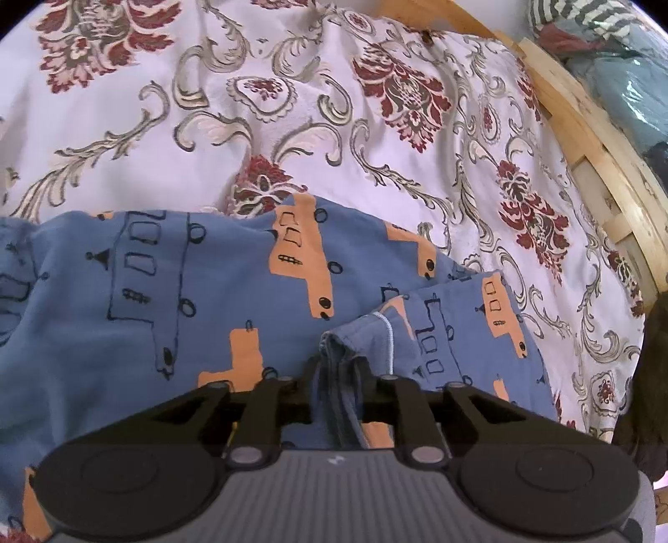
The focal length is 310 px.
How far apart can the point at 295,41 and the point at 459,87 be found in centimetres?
24.3

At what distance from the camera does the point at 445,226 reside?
278 mm

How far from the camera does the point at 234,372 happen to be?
149 millimetres

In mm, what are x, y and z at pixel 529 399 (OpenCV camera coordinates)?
(170, 97, 224)

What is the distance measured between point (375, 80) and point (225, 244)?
28.7cm

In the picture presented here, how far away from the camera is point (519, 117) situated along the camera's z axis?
16.02 inches

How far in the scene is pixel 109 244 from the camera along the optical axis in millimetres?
113

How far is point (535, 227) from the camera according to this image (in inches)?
15.04

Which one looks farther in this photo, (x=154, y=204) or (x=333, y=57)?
(x=333, y=57)

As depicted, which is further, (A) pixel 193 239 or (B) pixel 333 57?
(B) pixel 333 57

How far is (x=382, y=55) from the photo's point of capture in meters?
0.328

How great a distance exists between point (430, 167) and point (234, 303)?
28.2 centimetres

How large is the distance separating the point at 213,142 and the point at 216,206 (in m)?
0.061

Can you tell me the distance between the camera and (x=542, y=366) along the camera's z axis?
0.797ft

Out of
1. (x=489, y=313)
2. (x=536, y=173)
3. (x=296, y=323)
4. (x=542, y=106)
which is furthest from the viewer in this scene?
(x=542, y=106)

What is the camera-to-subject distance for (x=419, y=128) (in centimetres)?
33.5

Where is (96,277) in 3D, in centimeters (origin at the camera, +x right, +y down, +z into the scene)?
(-10.7, -0.5, 10.7)

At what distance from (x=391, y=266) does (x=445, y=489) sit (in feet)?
0.609

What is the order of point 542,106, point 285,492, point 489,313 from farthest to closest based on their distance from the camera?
point 542,106, point 489,313, point 285,492

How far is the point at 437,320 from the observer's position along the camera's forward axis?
0.717 ft

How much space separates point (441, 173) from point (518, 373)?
238mm

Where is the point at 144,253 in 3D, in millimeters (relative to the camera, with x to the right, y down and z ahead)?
(-92, -17, 126)

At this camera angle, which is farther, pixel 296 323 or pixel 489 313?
pixel 489 313
